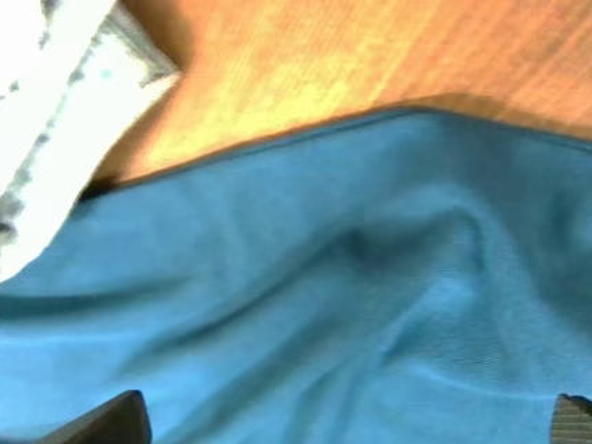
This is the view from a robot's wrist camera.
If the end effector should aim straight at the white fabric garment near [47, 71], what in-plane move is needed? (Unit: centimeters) left: 12.2 cm, up: 6.2 cm
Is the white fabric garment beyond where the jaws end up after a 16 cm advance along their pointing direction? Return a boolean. false
